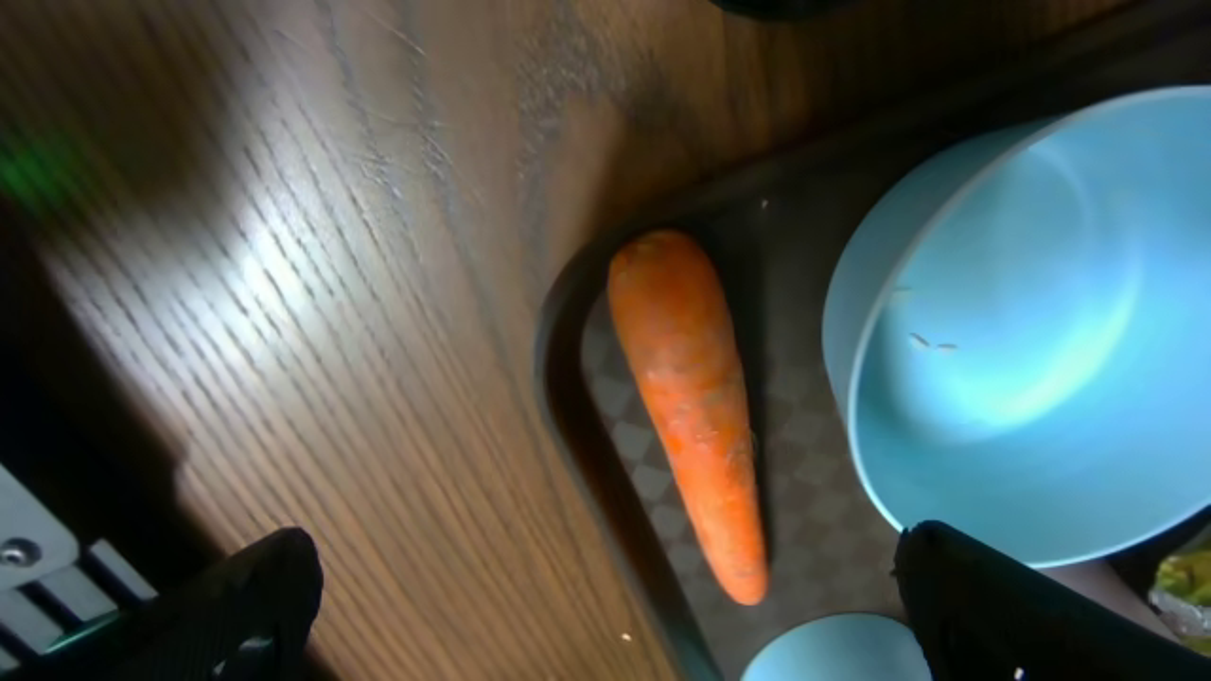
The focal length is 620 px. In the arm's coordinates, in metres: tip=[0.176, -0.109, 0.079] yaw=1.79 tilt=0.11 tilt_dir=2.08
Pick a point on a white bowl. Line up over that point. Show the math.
White bowl: at (1032, 324)
Where the gripper would land: (574, 328)
Offset right in the picture: about 0.138 m
Offset up in the picture: about 0.000 m
Picture right, in the arm's axes = (cos(yaw), sin(yaw)) = (cos(1.79), sin(1.79)) = (-0.217, 0.976)
Picture up, in the arm's axes = (-sin(yaw), cos(yaw)) = (-0.976, -0.217)
Move = offset right * picture right + offset up * picture up = 0.138 * (-0.217, 0.976) + 0.000 * (-0.976, -0.217) = (-0.030, 0.135) m
New position = tip + move = (0.176, -0.109) + (-0.030, 0.135) = (0.146, 0.026) m
Distance to move = sqrt((-0.030)^2 + 0.135^2) = 0.138 m
Already lined up (within 0.02 m)? 0.138 >= 0.02, so no
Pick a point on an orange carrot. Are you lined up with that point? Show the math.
Orange carrot: at (691, 409)
Where the gripper would land: (574, 328)
Offset right in the picture: about 0.030 m
Offset up in the picture: about -0.016 m
Picture right, in the arm's axes = (cos(yaw), sin(yaw)) = (cos(1.79), sin(1.79)) = (-0.217, 0.976)
Picture up, in the arm's axes = (-sin(yaw), cos(yaw)) = (-0.976, -0.217)
Move = offset right * picture right + offset up * picture up = 0.030 * (-0.217, 0.976) + (-0.016) * (-0.976, -0.217) = (0.009, 0.033) m
New position = tip + move = (0.176, -0.109) + (0.009, 0.033) = (0.185, -0.076) m
Distance to move = sqrt(0.009^2 + 0.033^2) = 0.034 m
Lined up (within 0.02 m)? 0.034 >= 0.02, so no
